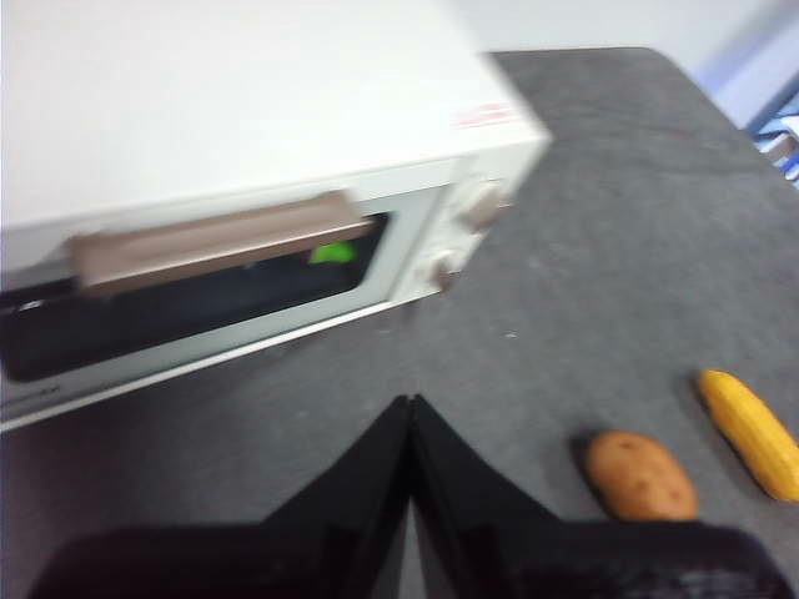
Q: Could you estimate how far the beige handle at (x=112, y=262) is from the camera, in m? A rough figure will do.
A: 0.24m
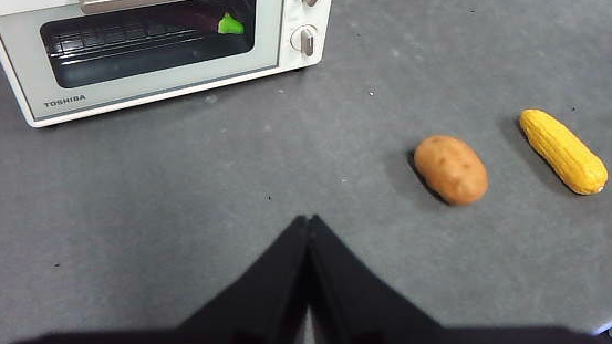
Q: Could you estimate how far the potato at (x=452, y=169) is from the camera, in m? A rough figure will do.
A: 0.55m
